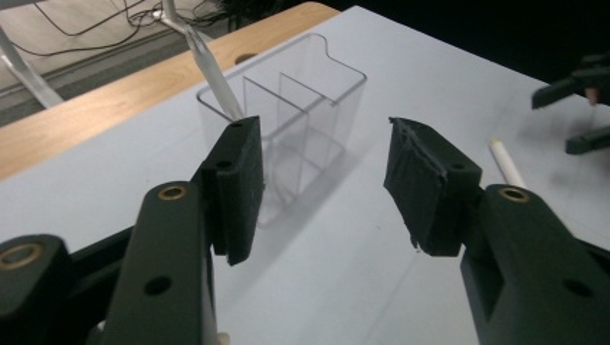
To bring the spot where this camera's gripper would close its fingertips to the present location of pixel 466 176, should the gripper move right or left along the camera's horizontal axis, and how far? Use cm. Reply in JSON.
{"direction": "right", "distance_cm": 3.7}

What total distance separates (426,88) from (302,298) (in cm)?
32.2

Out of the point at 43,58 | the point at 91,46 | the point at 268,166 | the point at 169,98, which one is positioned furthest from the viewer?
the point at 91,46

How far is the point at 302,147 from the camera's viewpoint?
22.3 cm

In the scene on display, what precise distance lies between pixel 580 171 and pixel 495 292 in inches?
14.36

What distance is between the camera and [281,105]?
0.21 metres

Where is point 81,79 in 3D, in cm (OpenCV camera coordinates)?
(-98.4, -40.9, 136.0)

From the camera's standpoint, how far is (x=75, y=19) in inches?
66.48

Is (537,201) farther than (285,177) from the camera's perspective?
No

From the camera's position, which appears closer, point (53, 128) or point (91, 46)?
point (53, 128)

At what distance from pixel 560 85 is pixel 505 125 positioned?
6.5cm

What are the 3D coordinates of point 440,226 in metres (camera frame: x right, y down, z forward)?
(0.038, 0.015, 0.086)

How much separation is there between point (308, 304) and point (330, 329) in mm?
22

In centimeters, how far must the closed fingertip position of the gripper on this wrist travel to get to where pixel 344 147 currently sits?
20.8

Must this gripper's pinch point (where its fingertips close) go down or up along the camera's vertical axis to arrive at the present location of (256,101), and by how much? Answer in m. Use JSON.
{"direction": "up", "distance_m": 0.048}

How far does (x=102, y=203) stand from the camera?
255 millimetres

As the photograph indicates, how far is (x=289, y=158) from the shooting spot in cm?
21.8

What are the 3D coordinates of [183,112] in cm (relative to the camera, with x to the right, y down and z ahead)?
(-13.1, -6.5, 33.5)

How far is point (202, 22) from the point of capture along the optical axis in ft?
5.92

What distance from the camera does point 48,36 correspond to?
155.0 cm

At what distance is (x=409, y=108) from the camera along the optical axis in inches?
14.90

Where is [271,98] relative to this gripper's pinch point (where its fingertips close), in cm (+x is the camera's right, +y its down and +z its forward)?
(-2.8, -4.7, 10.9)

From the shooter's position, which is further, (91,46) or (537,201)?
(91,46)

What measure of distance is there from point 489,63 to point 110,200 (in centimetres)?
53.2

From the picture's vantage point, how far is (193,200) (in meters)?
0.07

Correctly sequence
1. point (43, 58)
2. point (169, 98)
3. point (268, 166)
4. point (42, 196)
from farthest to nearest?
point (43, 58) → point (169, 98) → point (42, 196) → point (268, 166)

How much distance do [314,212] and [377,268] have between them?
0.225 feet
